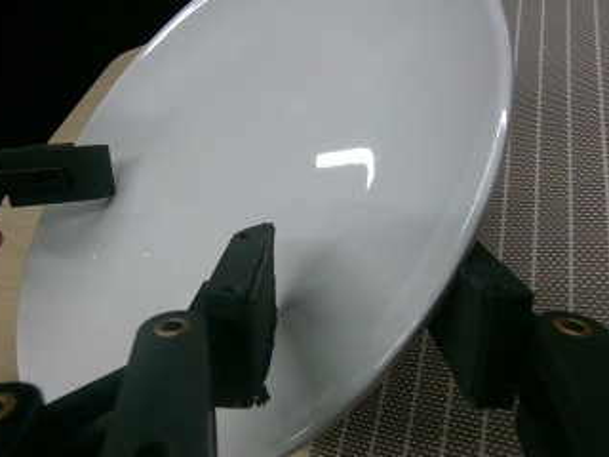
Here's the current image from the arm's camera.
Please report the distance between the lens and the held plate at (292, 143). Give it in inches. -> I'd estimate 5.4 inches.
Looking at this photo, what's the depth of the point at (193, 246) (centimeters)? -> Maybe 15.0 centimeters.
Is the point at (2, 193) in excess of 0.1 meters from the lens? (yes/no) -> Yes
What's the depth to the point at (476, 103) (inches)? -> Depth: 3.3 inches.
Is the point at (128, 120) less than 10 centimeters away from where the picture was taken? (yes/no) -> No
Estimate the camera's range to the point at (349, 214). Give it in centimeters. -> That's 9.9 centimeters.
